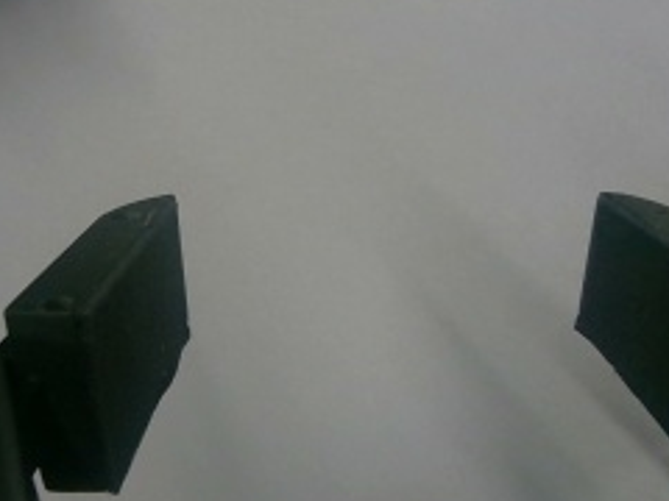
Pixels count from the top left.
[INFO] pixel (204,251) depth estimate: 0.21 m
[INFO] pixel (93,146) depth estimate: 0.25 m
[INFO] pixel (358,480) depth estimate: 0.16 m
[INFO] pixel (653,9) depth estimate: 0.20 m
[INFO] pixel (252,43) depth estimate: 0.25 m
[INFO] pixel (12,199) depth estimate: 0.25 m
